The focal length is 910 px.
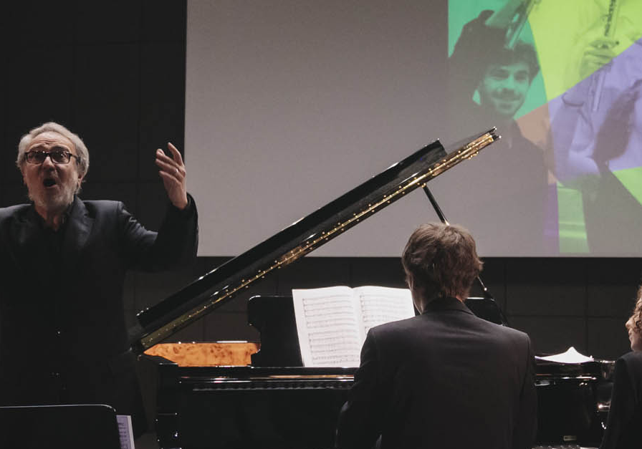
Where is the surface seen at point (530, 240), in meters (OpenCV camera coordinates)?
(1.24, 0.10, 5.31)

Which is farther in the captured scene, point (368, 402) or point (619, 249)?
point (619, 249)

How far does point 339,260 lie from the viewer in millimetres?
6017

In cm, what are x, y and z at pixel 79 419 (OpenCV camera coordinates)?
(-50, 41, 193)

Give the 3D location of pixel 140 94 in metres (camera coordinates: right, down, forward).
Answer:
(-1.25, -0.90, 6.28)

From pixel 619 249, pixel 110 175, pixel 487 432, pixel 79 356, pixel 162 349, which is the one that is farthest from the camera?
pixel 110 175

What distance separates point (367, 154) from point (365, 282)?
3.04ft

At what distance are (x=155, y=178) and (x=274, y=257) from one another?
3667 mm

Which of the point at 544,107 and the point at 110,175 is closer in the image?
the point at 544,107

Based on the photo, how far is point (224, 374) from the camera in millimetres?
2616

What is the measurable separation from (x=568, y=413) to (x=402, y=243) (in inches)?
109

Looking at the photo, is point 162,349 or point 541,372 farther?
point 162,349

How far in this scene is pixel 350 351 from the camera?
2744mm

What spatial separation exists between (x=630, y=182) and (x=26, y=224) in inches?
144

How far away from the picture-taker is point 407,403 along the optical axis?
77.9 inches

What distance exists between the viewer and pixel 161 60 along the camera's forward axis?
6.24 metres

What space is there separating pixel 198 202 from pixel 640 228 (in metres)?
2.69

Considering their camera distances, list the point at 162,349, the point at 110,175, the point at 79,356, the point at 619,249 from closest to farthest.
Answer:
the point at 79,356, the point at 162,349, the point at 619,249, the point at 110,175

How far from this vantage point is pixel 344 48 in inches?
220

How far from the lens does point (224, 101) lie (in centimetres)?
571

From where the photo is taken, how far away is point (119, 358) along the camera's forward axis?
2.52 meters

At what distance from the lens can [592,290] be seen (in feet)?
18.7

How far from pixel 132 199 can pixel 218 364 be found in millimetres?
2989
